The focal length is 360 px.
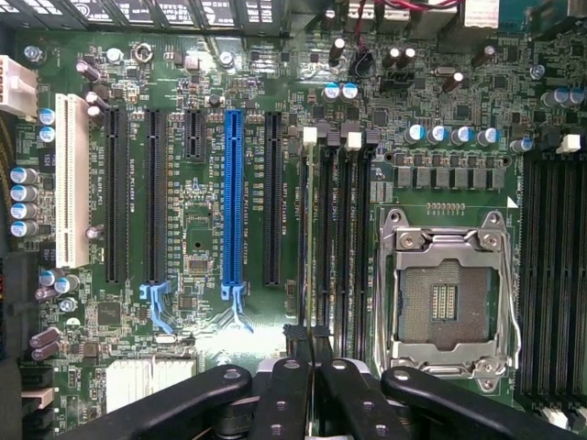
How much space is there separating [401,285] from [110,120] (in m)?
0.177

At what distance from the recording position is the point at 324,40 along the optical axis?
195mm

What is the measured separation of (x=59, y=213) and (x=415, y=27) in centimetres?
20.4

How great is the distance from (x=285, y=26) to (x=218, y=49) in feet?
0.124

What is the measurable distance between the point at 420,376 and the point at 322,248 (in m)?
0.102

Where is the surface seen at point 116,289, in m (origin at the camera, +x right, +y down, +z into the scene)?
(-0.096, 0.035, 0.195)

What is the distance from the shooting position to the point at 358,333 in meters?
0.200

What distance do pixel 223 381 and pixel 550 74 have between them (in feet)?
0.765

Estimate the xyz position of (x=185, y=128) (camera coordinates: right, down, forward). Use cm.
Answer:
(-5.6, -5.0, 18.8)

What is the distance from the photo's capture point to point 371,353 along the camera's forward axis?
7.93 inches

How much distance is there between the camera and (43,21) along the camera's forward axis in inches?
7.16

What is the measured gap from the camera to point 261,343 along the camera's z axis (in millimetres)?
199

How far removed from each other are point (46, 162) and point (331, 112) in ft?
0.503

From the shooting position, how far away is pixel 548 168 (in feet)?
0.651

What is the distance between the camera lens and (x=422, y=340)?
0.655 feet

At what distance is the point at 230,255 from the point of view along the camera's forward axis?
191 millimetres

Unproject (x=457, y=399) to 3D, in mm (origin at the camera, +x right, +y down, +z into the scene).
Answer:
(41, 44, 90)

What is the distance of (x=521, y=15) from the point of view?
0.635 ft
